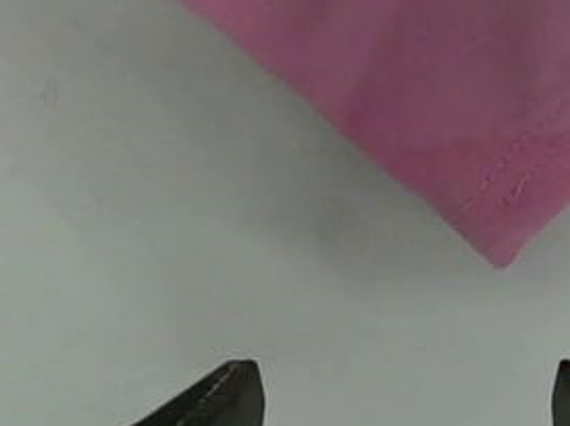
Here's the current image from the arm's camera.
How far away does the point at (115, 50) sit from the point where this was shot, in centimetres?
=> 13.7 centimetres.
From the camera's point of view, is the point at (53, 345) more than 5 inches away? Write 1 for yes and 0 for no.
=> 1
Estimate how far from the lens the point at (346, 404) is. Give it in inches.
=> 9.0 inches.
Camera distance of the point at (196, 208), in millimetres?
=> 165 millimetres.
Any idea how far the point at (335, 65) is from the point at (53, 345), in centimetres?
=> 9.8 centimetres.
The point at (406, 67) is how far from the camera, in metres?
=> 0.143 metres.
